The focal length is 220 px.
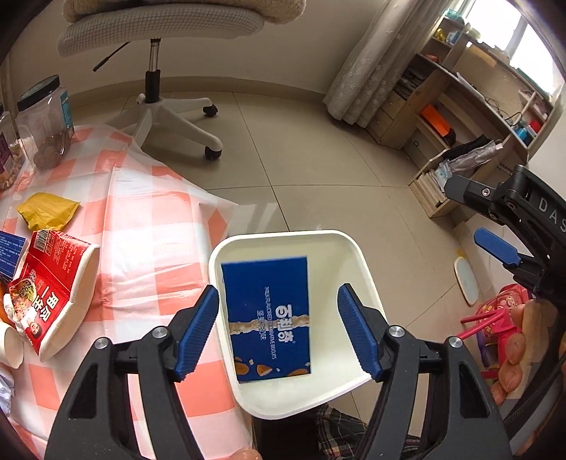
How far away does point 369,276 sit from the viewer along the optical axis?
303 mm

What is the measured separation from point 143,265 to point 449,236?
4.621 ft

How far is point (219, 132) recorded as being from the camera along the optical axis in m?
0.793

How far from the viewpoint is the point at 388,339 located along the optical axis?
7.0 cm

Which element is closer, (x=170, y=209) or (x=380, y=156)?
(x=170, y=209)

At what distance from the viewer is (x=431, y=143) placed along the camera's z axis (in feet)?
3.966

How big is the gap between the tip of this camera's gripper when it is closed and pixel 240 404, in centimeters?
14.6

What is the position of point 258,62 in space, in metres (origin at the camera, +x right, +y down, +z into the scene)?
(-0.114, -0.947, 0.925)

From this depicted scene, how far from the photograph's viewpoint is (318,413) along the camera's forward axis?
294mm

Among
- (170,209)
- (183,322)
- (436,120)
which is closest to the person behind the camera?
(183,322)

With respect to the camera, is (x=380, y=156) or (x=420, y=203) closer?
(x=420, y=203)

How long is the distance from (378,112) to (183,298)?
58.61 inches

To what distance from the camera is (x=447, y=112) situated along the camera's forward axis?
0.964 m

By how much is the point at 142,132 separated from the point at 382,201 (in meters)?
0.988

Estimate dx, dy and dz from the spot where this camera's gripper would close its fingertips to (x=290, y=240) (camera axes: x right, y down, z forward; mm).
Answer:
(17, -26, 172)

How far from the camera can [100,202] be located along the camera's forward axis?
0.740 feet

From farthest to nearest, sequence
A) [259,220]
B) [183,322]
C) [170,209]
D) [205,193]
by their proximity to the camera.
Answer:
[259,220] > [205,193] > [170,209] > [183,322]

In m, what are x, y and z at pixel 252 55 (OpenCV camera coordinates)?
(-0.139, -0.966, 0.873)

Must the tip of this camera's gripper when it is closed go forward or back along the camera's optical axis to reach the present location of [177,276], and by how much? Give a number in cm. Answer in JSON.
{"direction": "forward", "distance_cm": 9.2}

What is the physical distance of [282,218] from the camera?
2.173ft

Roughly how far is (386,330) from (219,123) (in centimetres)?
96.0

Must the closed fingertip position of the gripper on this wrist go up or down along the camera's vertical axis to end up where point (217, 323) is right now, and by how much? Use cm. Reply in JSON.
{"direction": "down", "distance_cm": 5.9}

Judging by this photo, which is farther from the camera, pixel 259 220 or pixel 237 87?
pixel 237 87

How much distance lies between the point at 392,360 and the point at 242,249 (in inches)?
9.31

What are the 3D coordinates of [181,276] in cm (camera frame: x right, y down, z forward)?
(-10.9, 4.7, 22.5)

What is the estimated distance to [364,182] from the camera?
93.2 centimetres

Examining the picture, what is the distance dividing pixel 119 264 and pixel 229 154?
62.4 cm
